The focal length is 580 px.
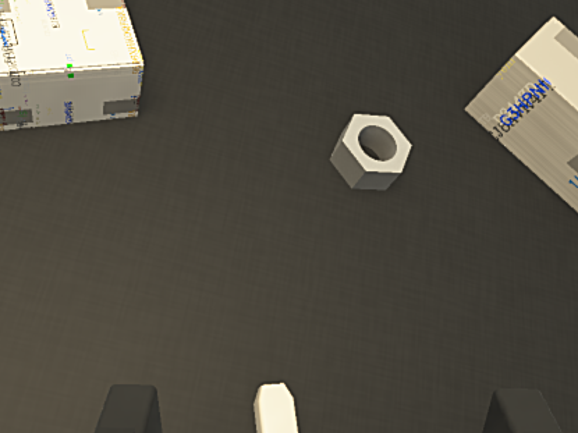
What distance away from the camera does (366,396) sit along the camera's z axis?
0.242 meters

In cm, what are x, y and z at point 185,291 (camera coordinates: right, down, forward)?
(-4.3, 3.1, 23.9)

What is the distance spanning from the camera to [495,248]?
300mm

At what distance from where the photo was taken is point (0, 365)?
205 mm

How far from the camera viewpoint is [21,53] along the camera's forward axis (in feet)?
0.740

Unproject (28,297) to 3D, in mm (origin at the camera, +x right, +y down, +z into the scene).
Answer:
(-100, 31, 219)

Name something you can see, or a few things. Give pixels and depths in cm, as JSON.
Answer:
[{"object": "nut", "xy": [379, 142], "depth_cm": 29.9}]

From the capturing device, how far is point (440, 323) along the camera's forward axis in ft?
0.884

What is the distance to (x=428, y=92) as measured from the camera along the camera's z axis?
337 millimetres

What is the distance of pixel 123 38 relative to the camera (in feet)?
0.800

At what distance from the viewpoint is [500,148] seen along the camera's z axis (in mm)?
334
